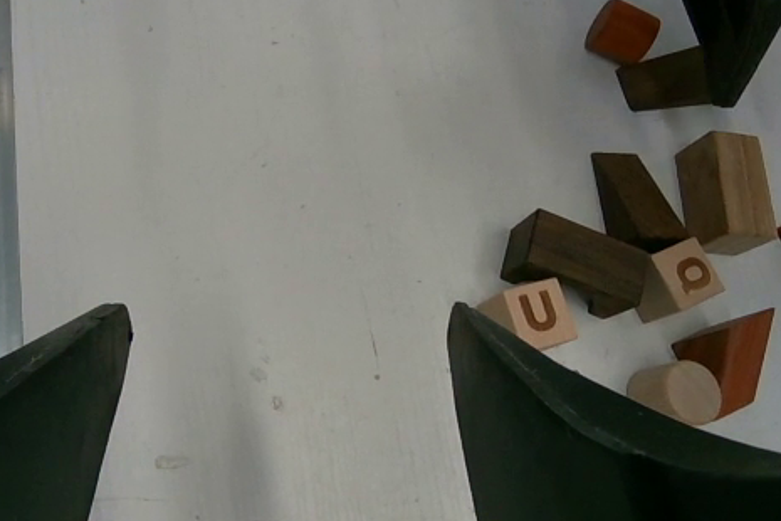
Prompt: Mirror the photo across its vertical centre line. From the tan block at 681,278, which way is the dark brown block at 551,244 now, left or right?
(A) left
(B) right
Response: (B)

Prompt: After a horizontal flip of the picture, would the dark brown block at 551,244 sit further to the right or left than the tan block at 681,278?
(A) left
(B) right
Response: (B)

